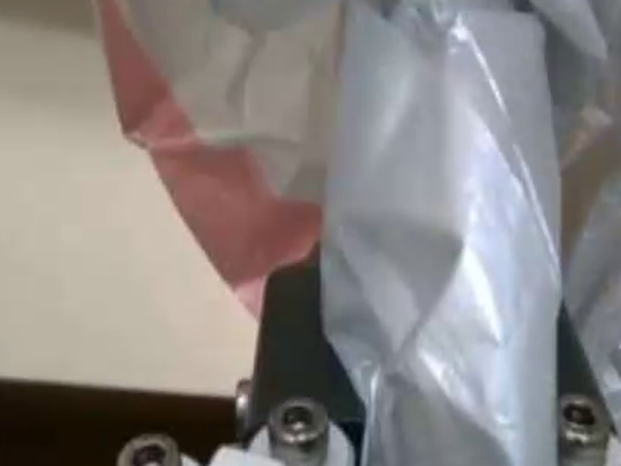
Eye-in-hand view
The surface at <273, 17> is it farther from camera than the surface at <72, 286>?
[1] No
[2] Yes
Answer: [1] No
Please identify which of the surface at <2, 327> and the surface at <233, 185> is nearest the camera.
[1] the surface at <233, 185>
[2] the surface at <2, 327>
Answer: [1] the surface at <233, 185>
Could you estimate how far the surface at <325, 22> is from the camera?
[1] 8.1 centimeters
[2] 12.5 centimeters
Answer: [2] 12.5 centimeters
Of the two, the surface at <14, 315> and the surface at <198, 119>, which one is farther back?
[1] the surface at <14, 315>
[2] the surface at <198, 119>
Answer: [1] the surface at <14, 315>
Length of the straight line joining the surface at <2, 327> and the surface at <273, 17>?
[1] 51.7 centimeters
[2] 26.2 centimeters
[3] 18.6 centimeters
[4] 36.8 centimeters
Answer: [2] 26.2 centimeters
